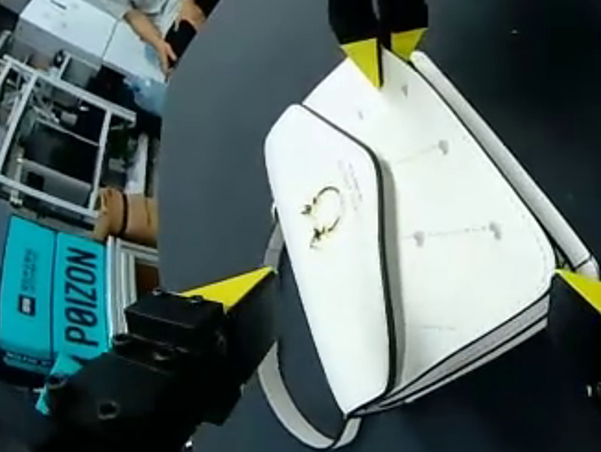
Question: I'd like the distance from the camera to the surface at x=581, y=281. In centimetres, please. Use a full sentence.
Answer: From the lens, the surface at x=581, y=281 is about 8 cm away.

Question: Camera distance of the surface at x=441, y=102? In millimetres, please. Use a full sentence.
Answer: The surface at x=441, y=102 appears at a camera distance of 160 mm.

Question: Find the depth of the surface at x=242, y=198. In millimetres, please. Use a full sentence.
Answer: The camera is separated from the surface at x=242, y=198 by 393 mm.

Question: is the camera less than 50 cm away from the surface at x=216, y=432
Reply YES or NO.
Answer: YES

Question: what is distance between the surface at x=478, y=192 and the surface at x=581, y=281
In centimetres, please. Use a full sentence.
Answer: The surface at x=478, y=192 and the surface at x=581, y=281 sit about 6 cm from each other.

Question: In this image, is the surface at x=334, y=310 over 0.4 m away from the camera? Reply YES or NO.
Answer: NO

